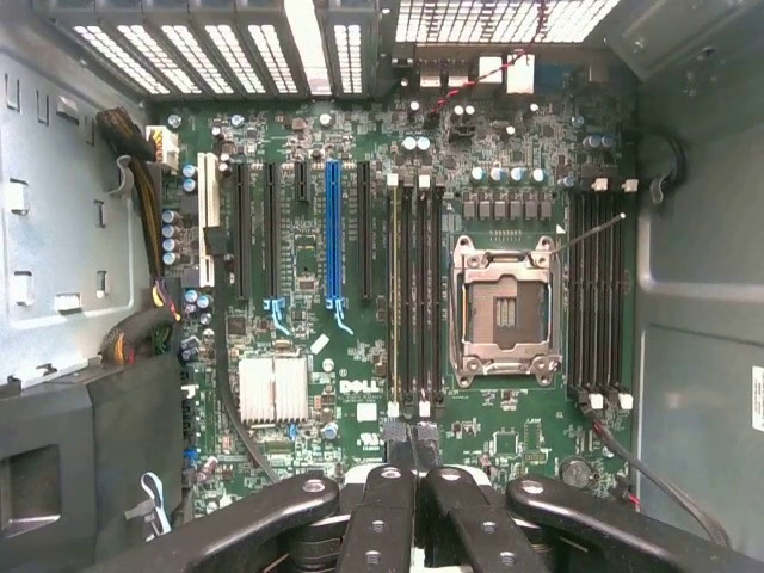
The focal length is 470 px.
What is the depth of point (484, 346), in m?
0.321
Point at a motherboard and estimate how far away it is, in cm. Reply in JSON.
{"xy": [407, 289], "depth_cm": 32.1}
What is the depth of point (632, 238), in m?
0.327
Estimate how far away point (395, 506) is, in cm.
9.2
